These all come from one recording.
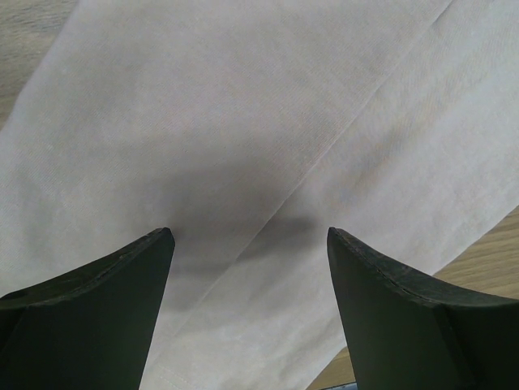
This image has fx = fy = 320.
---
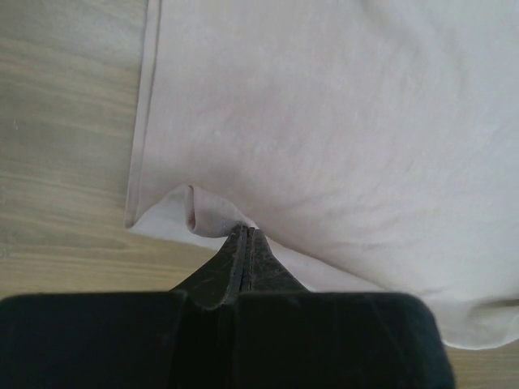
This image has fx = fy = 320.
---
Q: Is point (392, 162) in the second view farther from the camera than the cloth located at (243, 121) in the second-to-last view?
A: Yes
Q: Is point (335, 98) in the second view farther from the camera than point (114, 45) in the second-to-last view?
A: Yes
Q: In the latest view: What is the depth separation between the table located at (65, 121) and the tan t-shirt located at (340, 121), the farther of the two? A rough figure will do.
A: 4 cm
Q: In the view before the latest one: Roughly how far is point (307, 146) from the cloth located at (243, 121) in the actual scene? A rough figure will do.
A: 3 cm
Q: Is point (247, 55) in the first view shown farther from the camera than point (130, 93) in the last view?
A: No
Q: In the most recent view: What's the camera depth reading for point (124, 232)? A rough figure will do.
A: 23 cm
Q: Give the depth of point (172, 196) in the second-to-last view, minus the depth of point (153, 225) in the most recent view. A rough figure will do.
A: -9 cm
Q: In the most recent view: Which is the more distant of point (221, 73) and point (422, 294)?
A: Point (422, 294)
